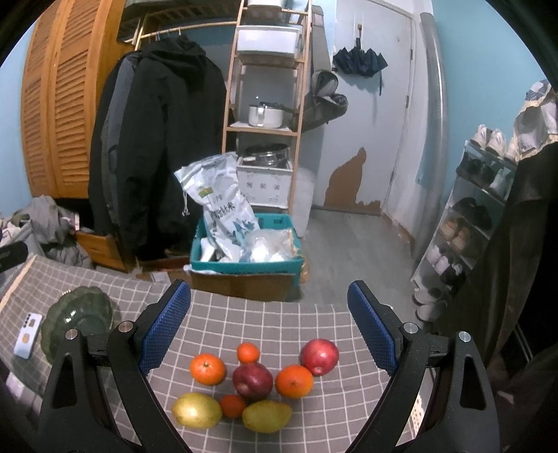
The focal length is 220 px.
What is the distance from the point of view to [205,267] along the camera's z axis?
2.005 feet

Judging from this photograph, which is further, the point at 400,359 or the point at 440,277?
the point at 440,277

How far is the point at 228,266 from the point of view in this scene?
0.62 meters

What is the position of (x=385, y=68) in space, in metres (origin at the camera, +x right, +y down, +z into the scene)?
(0.900, -1.217, 1.156)

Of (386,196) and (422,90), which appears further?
(386,196)

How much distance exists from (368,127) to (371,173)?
39.2cm

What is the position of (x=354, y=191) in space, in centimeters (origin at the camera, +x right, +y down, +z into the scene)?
(71.7, -28.6, 171.7)

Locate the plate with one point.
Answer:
(78,319)

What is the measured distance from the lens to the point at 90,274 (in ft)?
1.45

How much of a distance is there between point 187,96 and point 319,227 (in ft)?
4.02

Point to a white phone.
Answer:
(27, 335)

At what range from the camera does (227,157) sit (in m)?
0.68

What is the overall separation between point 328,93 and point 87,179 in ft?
3.54

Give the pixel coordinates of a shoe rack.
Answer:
[470, 223]

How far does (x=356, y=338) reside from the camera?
1.321ft

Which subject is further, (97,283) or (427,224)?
(427,224)

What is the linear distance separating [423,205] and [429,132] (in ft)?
1.90

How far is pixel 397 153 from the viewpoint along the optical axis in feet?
5.01

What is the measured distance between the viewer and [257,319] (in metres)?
0.44

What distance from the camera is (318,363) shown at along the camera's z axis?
31.4 centimetres
